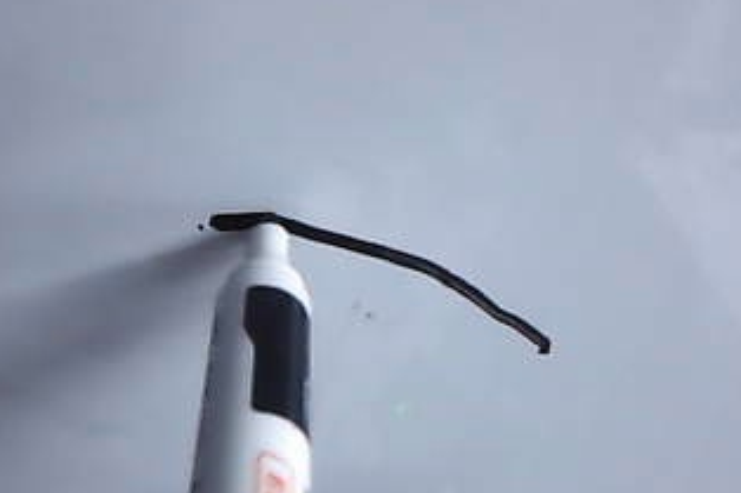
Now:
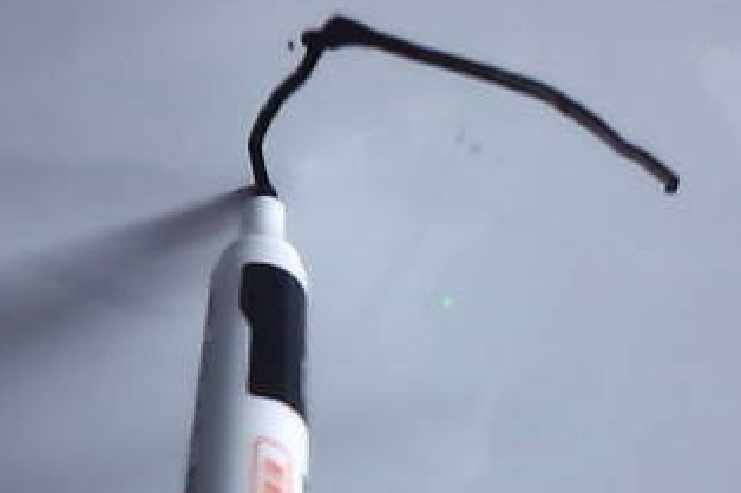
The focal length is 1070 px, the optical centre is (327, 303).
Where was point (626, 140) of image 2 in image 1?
[501, 307]
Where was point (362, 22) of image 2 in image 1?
[265, 209]
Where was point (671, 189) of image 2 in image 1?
[544, 350]
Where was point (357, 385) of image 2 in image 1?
out of view
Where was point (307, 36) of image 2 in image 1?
[217, 221]
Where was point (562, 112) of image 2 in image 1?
[445, 284]
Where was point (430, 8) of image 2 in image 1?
[324, 197]
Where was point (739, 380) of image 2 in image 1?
out of view
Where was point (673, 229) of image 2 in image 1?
[550, 387]
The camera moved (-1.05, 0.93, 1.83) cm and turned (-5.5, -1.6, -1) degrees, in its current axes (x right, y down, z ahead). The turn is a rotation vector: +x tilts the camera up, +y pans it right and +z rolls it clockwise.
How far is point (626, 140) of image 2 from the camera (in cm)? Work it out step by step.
Match in image 1: (501, 307)
Lens distortion: small
Corrected for the turn = (501, 307) rotated by (5.5, 1.6, 1) degrees = (533, 207)
Shift in x = 533 − 626 = -93 px
Pixels from centre = 533 − 327 = 206 px
Depth = (focal length × move right − pixels from centre × move ahead) / shift = (1070 × (-1.05) − 206 × 1.83) / (-93) = (-1123.5 − 376.98) / (-93) = -1500.48 / (-93) = 16.1 cm
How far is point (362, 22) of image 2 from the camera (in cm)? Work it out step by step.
Match in image 1: (265, 209)
Lens distortion: small
Corrected for the turn = (265, 209) rotated by (5.5, 1.6, 1) degrees = (297, 104)
Shift in y = 104 − 22 = 82 px
Pixels from centre = 104 − 303 = -199 px
Depth = (focal length × move down − pixels from centre × move ahead) / shift = (1070 × 0.93 − (-199) × 1.83) / 82 = (995.1 − (-364.17)) / 82 = 1359.27 / 82 = 16.6 cm
